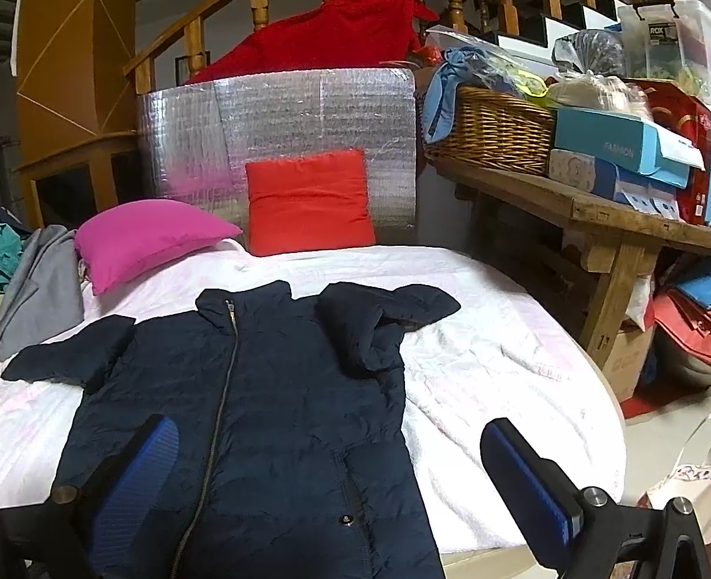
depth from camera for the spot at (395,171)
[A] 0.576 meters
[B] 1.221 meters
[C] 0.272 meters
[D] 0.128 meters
[B] 1.221 meters
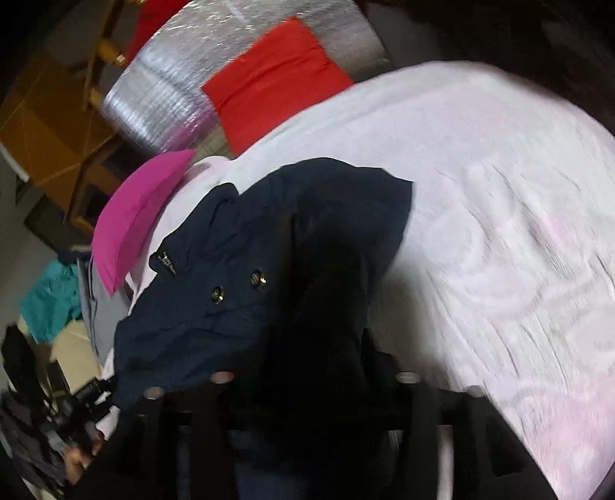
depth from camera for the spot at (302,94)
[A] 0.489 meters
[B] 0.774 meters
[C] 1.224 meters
[A] 0.489 meters
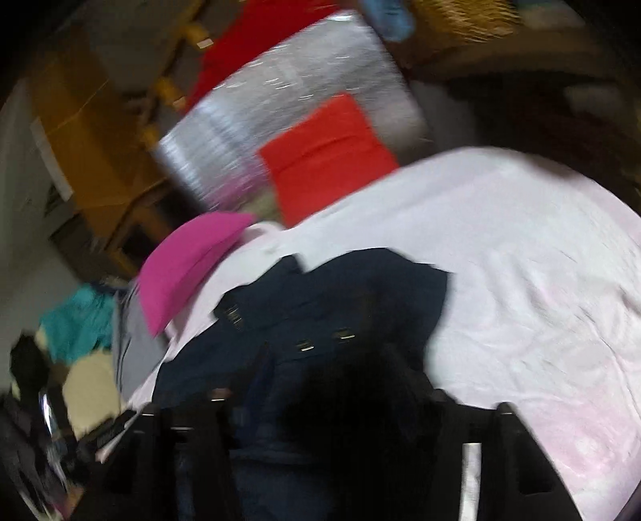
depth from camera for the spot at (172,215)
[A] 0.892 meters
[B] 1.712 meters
[A] 0.892 meters
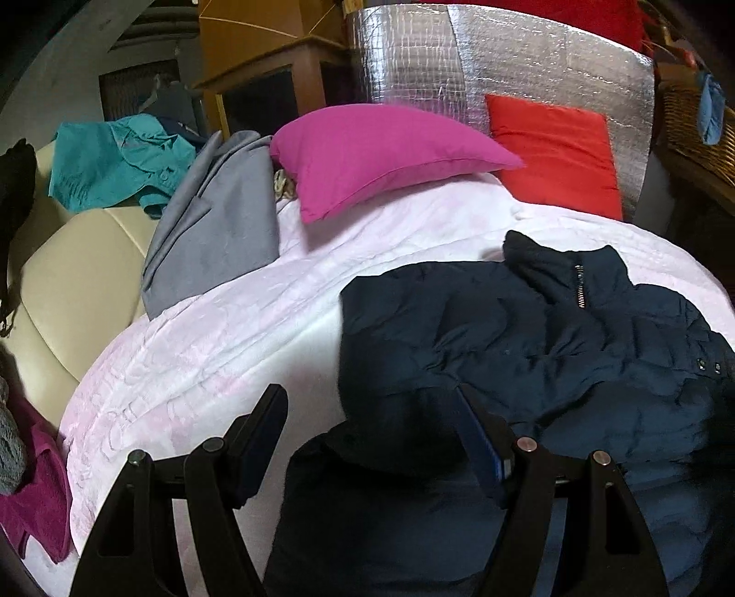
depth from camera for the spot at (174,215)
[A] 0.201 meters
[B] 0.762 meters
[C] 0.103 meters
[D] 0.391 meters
[D] 0.391 meters
